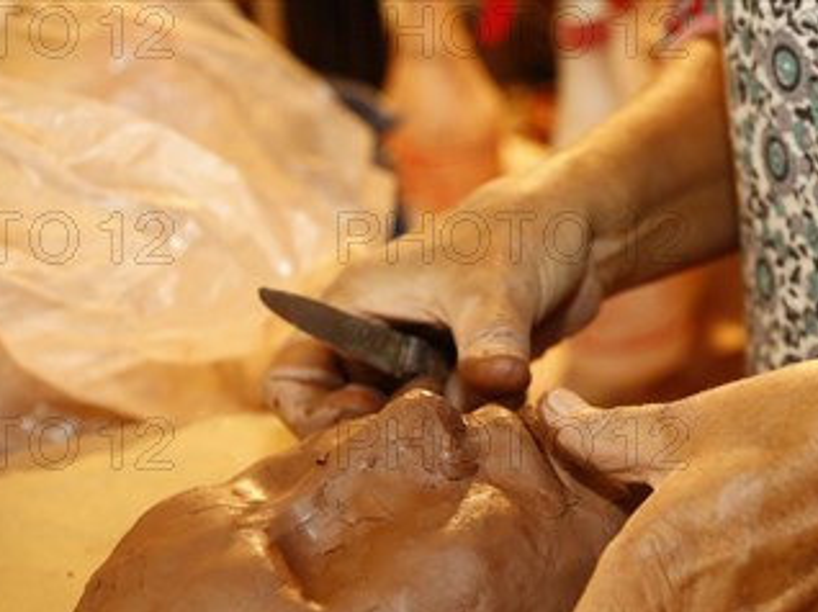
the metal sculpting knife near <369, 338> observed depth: 0.87 m
